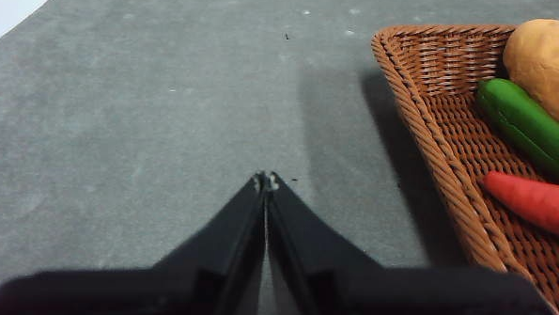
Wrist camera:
To grasp the wicker basket at (434, 66), the jaws have to slide right.
Counting only the direction the gripper points, the carrot at (531, 198) is ahead of the jaw tips by 4.1 inches.
The lateral shift required before the jaws line up with the carrot at (531, 198) is 5.9 inches to the right.
The fingertips would draw level with the wicker basket at (434, 66) after a forward move of 10.3 inches.
